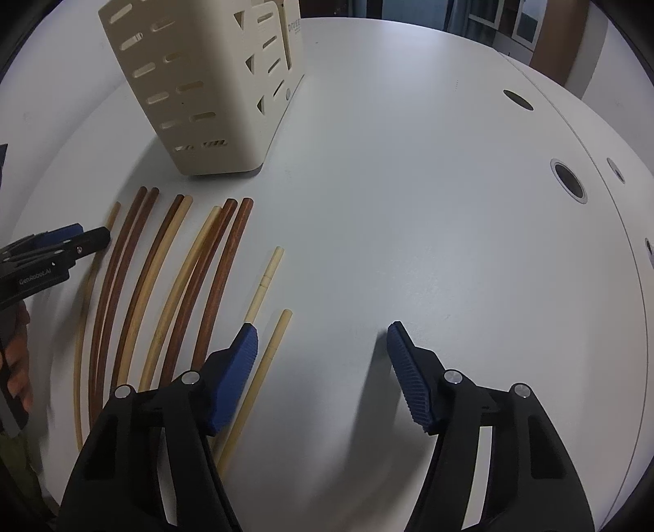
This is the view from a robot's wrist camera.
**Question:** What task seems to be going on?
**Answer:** Picking up or sorting chopsticks

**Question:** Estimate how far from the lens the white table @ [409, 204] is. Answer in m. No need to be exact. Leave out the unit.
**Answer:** 0.16

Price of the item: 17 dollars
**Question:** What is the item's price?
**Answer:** 17 dollars

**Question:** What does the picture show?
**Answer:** A gripper with blue pads is over a white surface holding light and dark sticks and a cream slotted container, with another gripper at the left.

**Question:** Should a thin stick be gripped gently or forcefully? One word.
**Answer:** Gently

